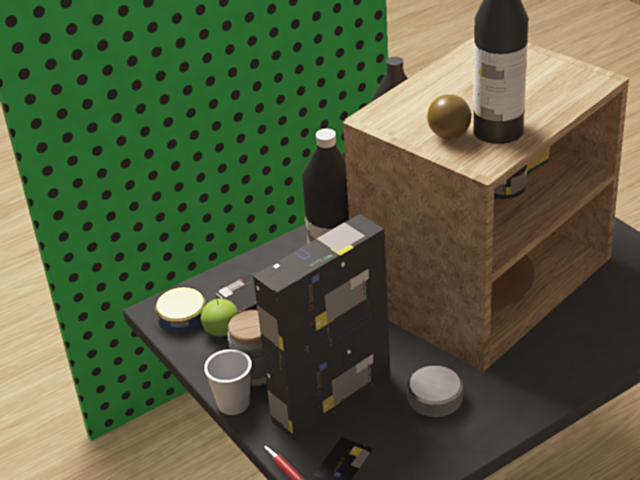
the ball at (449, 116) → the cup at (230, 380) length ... 1.7 ft
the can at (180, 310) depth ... 6.8 ft
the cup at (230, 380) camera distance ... 6.1 ft
